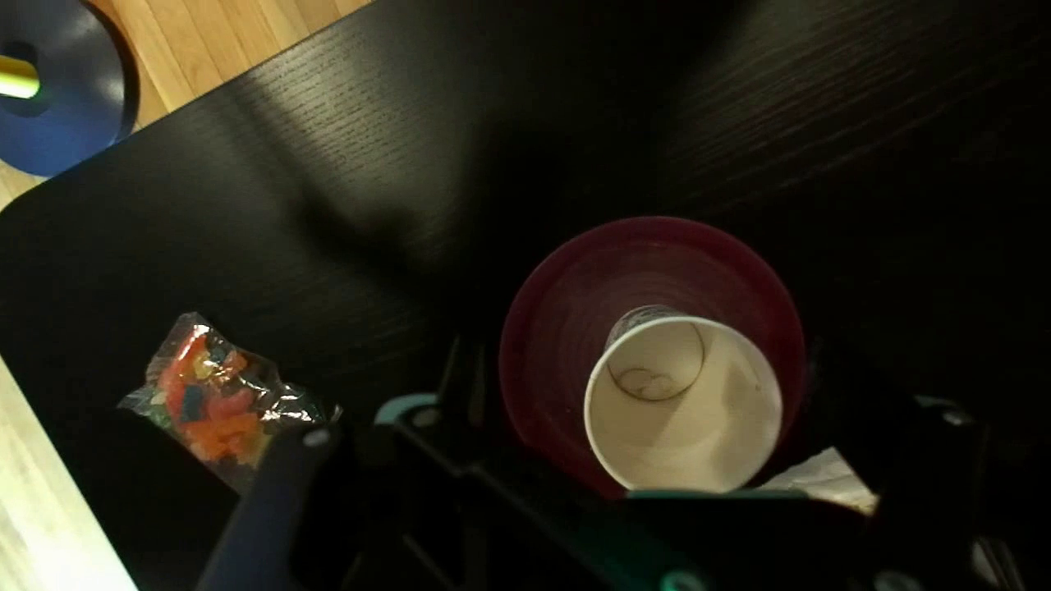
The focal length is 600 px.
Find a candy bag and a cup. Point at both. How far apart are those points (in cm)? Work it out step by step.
Candy bag: pixel (213, 396), depth ~ 40.1 cm
Cup: pixel (684, 391), depth ~ 37.6 cm
Offset in the image plane ~ 30.6 cm
Depth offset = 40.1 - 37.6 = 2.5 cm
Total distance = sqrt(offset in the image plane**2 + depth offset**2) = sqrt(30.6**2 + 2.5**2) = 30.7 cm
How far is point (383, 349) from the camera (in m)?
0.401
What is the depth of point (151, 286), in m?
0.408
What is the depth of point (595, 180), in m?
0.373
